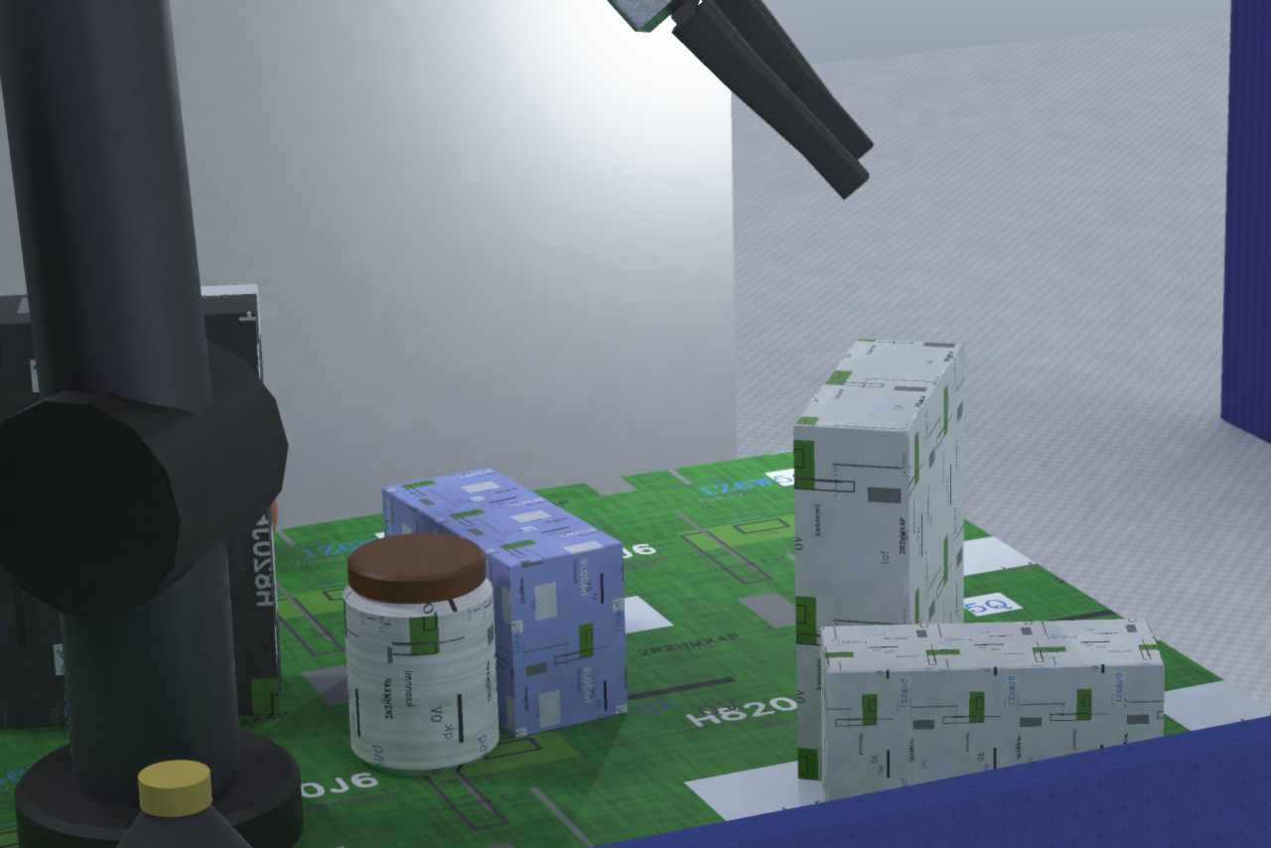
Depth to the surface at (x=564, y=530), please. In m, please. 1.8 m
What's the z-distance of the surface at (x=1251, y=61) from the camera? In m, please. 4.4 m
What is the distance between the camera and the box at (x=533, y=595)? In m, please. 1.8 m
